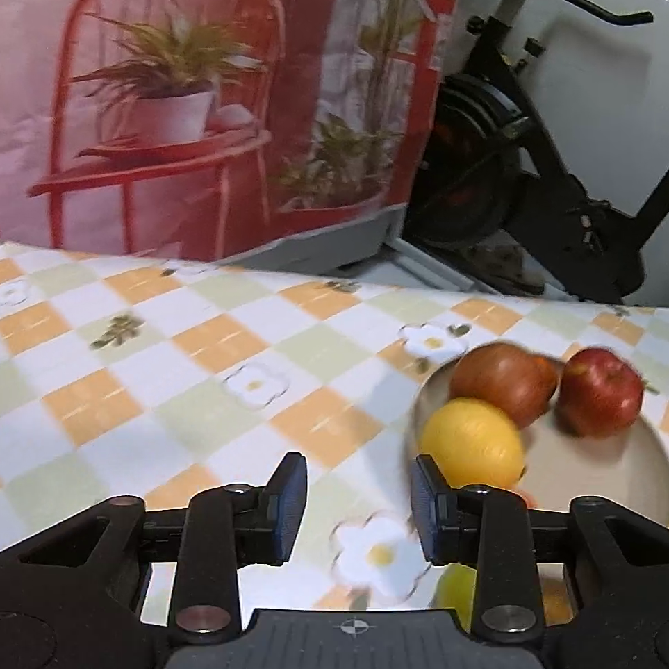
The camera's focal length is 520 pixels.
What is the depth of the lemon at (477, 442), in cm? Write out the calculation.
True size ≈ 5.9 cm
Opposite edges: (419, 442), (522, 443)
Apparent size = sqrt((522 - 419)^2 + (443 - 442)^2) = 103 px
Depth = focal length * true size / apparent size = 520 * 5.9 / 103 = 29.8 cm
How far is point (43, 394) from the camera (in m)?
0.31
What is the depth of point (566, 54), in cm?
124.3
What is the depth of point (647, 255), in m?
1.32
